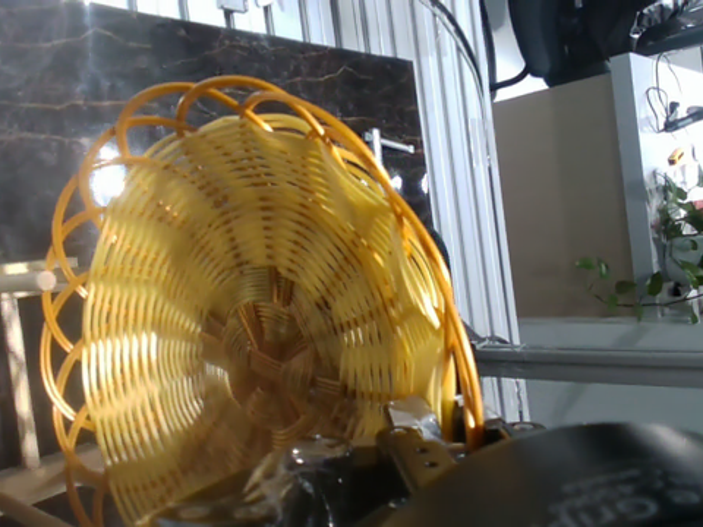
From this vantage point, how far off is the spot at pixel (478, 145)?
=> The spot at pixel (478, 145) sits about 83.1 centimeters away.
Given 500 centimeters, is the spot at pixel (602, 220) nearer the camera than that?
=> yes
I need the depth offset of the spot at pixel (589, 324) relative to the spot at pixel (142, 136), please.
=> Roughly 150.0 centimeters farther from the camera.
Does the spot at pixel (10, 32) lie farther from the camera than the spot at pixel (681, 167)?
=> no
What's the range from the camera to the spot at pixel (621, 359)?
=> Close to 62.7 centimeters.
